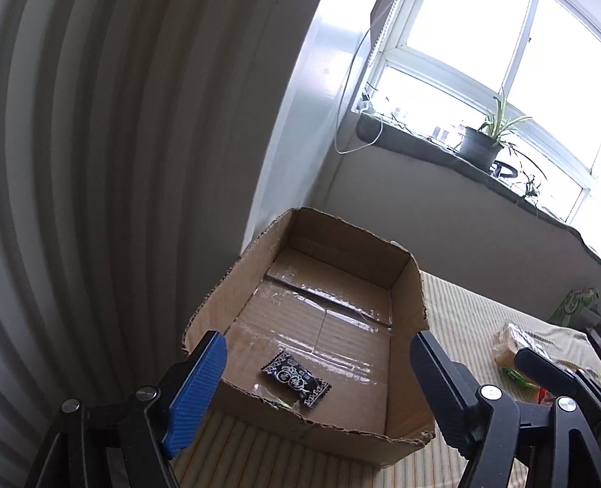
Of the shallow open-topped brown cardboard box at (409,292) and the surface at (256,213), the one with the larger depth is the shallow open-topped brown cardboard box at (409,292).
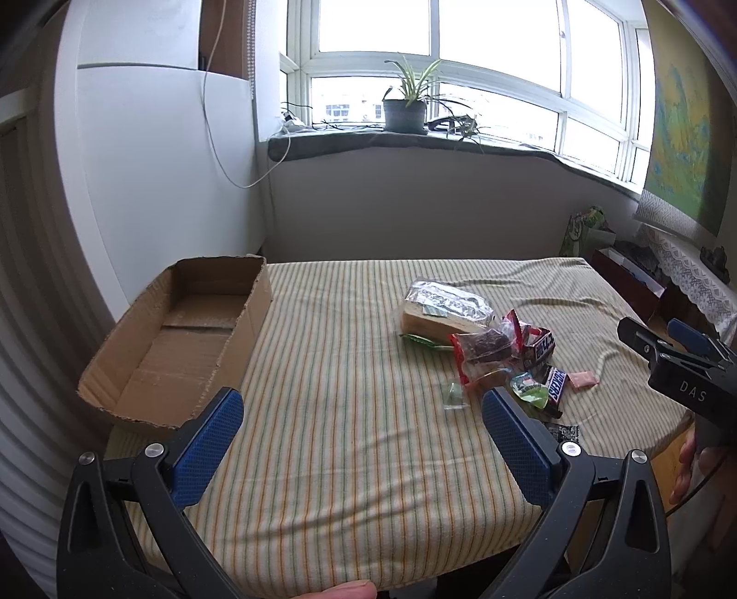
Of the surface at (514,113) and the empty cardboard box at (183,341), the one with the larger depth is the surface at (514,113).
